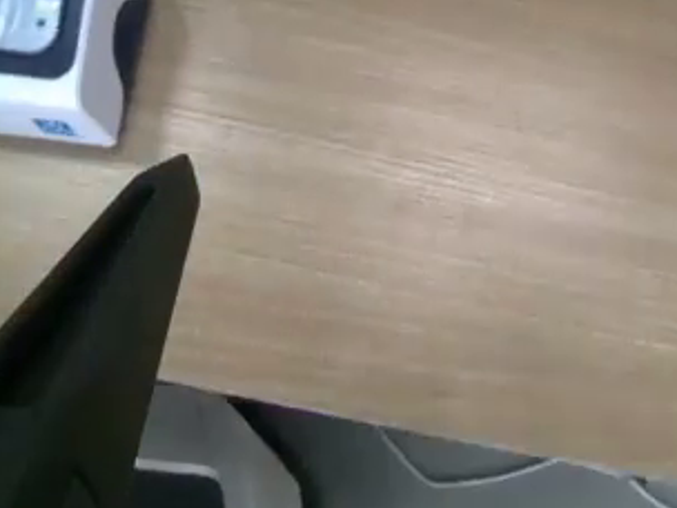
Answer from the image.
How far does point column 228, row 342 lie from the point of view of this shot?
Roughly 379 mm

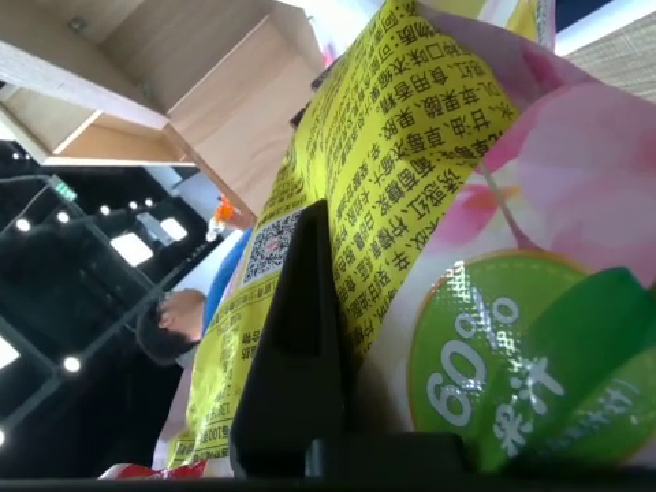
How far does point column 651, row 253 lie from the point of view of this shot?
Roughly 55 mm

